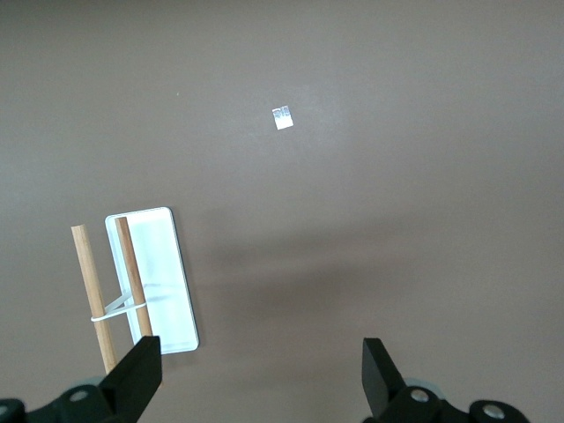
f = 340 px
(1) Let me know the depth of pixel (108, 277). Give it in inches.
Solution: 21.5
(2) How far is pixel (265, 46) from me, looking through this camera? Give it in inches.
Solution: 19.4
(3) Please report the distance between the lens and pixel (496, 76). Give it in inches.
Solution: 19.2
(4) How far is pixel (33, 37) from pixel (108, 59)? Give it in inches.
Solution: 4.6
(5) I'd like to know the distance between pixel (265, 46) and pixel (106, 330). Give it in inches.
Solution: 17.3
